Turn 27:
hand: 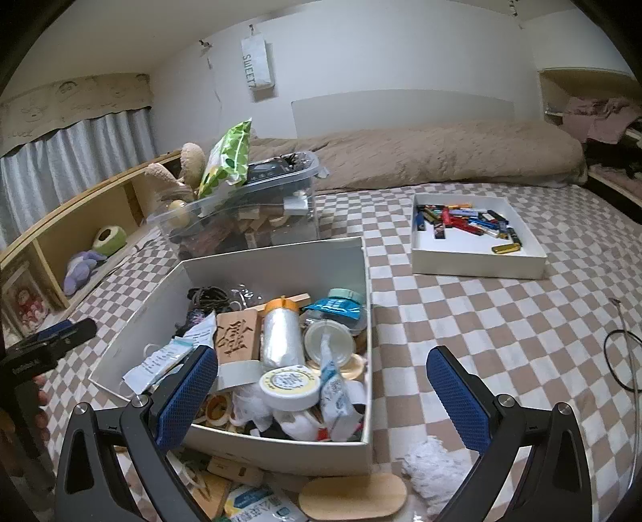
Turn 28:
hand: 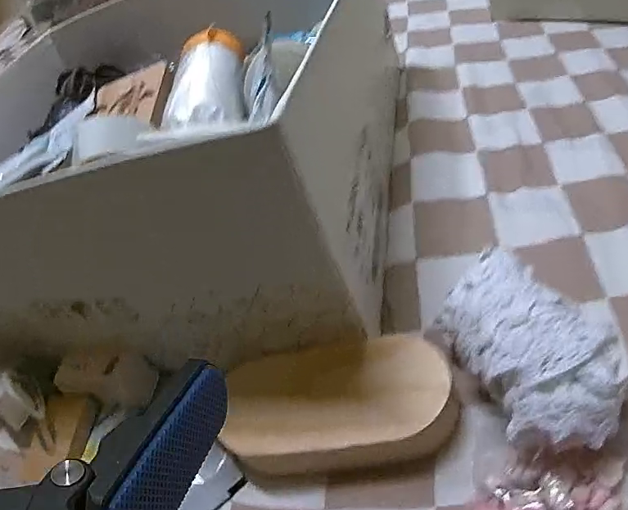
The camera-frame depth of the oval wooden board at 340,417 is 168 mm.
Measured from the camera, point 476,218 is 236 mm away.
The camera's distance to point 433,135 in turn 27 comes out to 751 mm.
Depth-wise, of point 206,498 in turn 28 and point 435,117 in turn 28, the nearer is point 206,498 in turn 28.
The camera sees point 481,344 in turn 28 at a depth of 154 mm.
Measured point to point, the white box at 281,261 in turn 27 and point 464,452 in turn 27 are 333 mm apart.
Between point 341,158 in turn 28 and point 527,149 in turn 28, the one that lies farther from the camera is point 527,149 in turn 28.
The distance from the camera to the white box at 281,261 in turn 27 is 354 mm.
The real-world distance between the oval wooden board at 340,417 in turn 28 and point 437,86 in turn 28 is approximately 250 mm.
